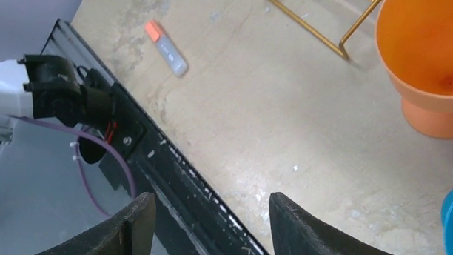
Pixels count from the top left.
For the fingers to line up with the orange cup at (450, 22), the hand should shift 16 centimeters right.
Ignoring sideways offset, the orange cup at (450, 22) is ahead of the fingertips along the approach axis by 13 centimeters.
